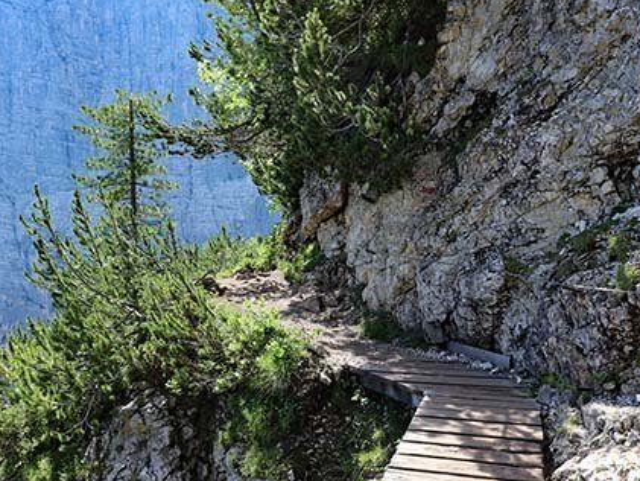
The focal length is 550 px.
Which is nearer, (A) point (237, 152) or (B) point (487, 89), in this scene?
(B) point (487, 89)

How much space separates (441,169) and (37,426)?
10130mm

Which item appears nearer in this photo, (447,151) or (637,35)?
(637,35)

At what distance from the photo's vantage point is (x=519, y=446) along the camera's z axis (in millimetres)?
5655

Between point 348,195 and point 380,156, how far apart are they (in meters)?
2.95

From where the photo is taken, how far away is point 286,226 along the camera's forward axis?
1986cm

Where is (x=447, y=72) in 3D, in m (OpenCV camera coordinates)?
(3.15, -3.99, 13.49)

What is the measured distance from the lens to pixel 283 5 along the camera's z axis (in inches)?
533

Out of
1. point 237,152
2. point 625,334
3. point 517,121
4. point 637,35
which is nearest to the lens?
point 625,334

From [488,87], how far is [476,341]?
19.7 ft

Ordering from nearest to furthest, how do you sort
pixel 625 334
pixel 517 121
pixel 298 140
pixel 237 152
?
pixel 625 334 → pixel 517 121 → pixel 298 140 → pixel 237 152

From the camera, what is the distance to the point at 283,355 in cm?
932

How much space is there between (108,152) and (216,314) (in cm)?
1601

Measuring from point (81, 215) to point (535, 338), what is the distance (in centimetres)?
796

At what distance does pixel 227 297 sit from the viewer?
16229mm

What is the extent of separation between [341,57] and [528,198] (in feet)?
19.6

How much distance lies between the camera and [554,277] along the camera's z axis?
8.10m

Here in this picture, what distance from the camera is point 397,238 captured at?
42.6 ft

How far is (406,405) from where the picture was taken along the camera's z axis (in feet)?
26.2

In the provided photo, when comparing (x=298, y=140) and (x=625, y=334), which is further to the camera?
(x=298, y=140)

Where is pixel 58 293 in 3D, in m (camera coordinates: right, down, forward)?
(-4.66, 1.00, 10.47)

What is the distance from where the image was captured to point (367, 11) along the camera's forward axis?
14.0 metres

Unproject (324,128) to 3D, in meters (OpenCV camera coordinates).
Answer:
(0.18, -2.53, 13.16)
